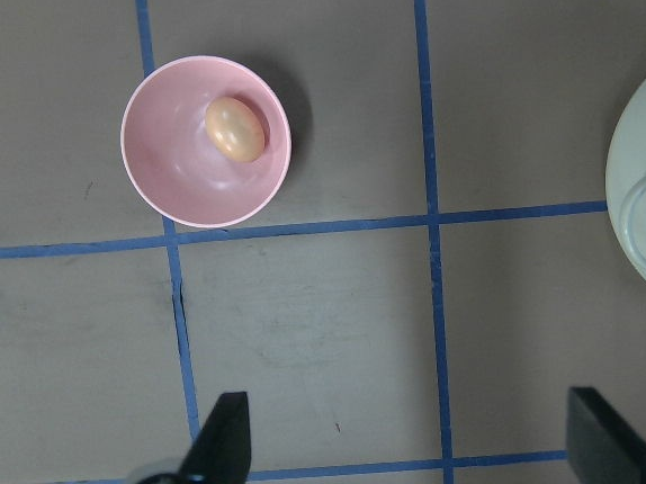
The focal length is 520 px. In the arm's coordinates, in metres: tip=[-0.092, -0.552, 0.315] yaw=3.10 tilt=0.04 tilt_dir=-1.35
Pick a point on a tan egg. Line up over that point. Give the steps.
Tan egg: at (233, 128)
Where the gripper would land: (383, 251)
Error right in the picture: about -0.122 m
Error up in the picture: about 0.110 m
Picture right, in the arm's axes = (cos(yaw), sin(yaw)) = (cos(3.10), sin(3.10)) = (-0.999, 0.042)
Picture up, in the arm's axes = (-sin(yaw), cos(yaw)) = (-0.042, -0.999)
Move = error right * picture right + error up * picture up = -0.122 * (-0.999, 0.042) + 0.110 * (-0.042, -0.999) = (0.117, -0.115) m
Target = tip + move = (-0.092, -0.552) + (0.117, -0.115) = (0.025, -0.667) m
Length of the move = sqrt(0.117^2 + (-0.115)^2) = 0.164 m
Lined up to begin with (within 0.02 m)? 0.164 >= 0.02, so no
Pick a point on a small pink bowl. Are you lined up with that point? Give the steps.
Small pink bowl: at (178, 171)
Where the gripper would land: (383, 251)
Error right in the picture: about -0.177 m
Error up in the picture: about 0.076 m
Picture right, in the arm's axes = (cos(yaw), sin(yaw)) = (cos(3.10), sin(3.10)) = (-0.999, 0.042)
Picture up, in the arm's axes = (-sin(yaw), cos(yaw)) = (-0.042, -0.999)
Move = error right * picture right + error up * picture up = -0.177 * (-0.999, 0.042) + 0.076 * (-0.042, -0.999) = (0.174, -0.083) m
Target = tip + move = (-0.092, -0.552) + (0.174, -0.083) = (0.082, -0.635) m
Length of the move = sqrt(0.174^2 + (-0.083)^2) = 0.193 m
Lined up (within 0.02 m)? 0.193 >= 0.02, so no
